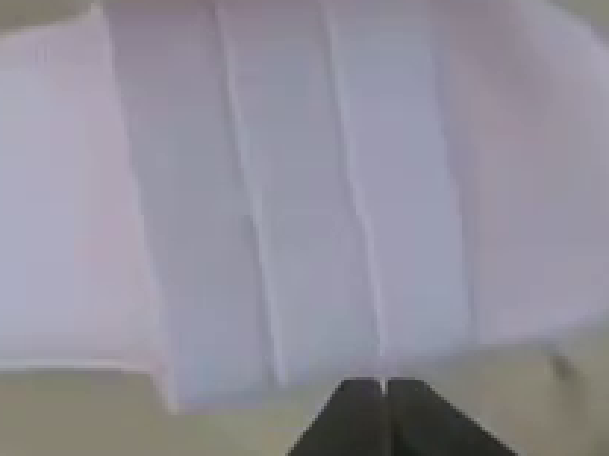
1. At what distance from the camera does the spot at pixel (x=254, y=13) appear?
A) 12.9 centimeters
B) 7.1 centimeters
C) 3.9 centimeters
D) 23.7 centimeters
D
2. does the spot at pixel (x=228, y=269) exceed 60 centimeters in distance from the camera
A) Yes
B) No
B
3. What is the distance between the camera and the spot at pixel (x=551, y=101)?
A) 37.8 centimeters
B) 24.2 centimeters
B
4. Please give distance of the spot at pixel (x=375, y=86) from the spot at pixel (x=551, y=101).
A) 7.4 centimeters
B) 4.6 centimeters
B
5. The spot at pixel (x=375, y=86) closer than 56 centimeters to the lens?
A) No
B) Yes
B
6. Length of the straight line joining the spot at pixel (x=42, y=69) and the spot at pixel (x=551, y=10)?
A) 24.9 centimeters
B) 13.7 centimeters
B
